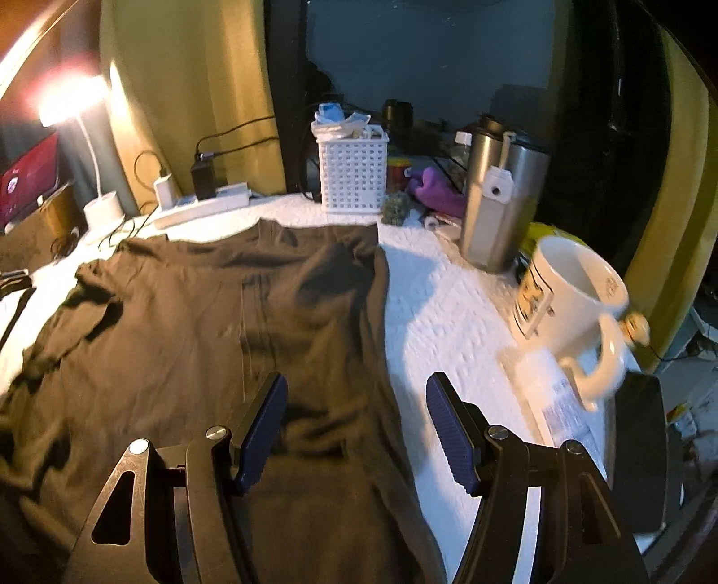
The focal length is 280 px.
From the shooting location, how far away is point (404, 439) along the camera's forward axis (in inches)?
6.36

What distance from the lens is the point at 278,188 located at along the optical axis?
45.4 cm

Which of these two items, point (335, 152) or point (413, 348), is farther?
point (335, 152)

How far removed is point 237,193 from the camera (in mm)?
417

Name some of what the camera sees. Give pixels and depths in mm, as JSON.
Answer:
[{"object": "white mug", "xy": [570, 306], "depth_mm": 156}, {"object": "steel tumbler", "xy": [497, 206], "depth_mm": 222}, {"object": "white basket", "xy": [352, 173], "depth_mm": 350}]

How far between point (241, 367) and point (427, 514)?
0.539 ft

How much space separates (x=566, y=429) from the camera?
0.132 m

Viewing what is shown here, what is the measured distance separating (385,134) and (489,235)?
0.212 meters

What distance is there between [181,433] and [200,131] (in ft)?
1.577

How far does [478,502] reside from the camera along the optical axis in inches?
4.97

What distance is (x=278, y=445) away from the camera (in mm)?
150

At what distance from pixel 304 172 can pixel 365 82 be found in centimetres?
25.0

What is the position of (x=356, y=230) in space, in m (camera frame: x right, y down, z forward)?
(0.000, -0.082, 0.282)

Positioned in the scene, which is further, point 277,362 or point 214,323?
point 214,323

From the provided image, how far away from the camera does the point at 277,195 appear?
46.0cm

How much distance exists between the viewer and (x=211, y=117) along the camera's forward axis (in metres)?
0.345

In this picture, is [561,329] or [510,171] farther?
[510,171]

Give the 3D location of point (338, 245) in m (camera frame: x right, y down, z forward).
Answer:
(-0.018, -0.059, 0.258)
